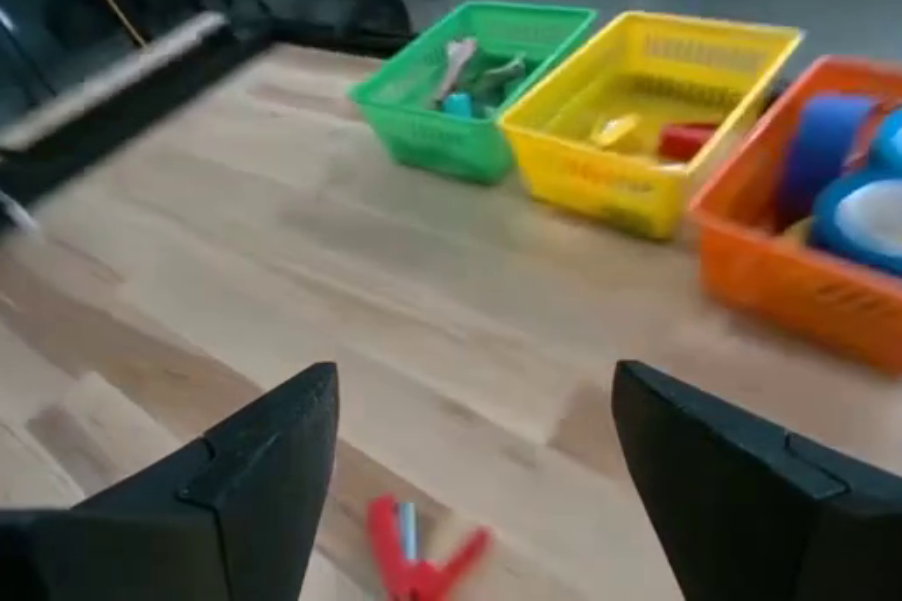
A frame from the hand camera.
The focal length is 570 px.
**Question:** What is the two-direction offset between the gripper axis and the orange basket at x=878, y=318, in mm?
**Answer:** right 163 mm / down 33 mm

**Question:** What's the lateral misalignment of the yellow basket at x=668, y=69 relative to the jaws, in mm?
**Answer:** right 150 mm

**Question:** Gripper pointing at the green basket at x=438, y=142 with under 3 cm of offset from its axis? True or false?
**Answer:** true

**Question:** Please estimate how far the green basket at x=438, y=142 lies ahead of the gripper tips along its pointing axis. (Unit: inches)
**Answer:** 11 in

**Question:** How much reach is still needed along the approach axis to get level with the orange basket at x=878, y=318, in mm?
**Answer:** 105 mm

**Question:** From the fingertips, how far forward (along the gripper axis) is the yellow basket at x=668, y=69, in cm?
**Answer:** 32 cm

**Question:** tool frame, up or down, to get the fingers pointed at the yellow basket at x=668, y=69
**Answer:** up

